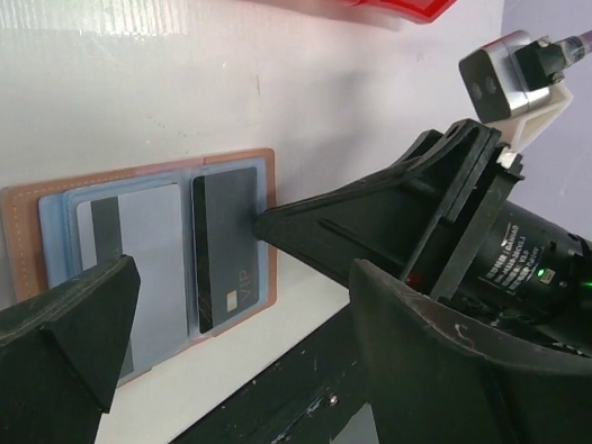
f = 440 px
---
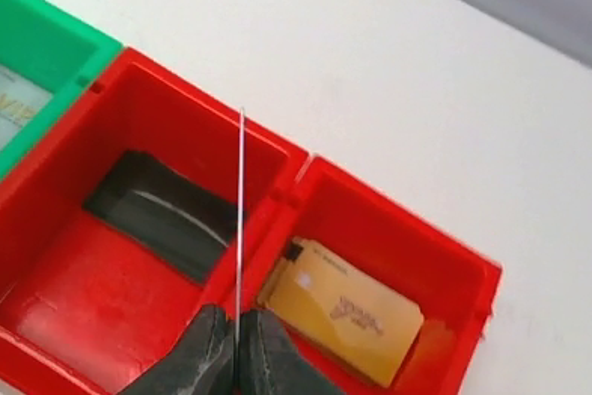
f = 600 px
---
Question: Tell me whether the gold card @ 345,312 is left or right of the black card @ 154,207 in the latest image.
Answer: right

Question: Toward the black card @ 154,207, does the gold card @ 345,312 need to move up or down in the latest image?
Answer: up

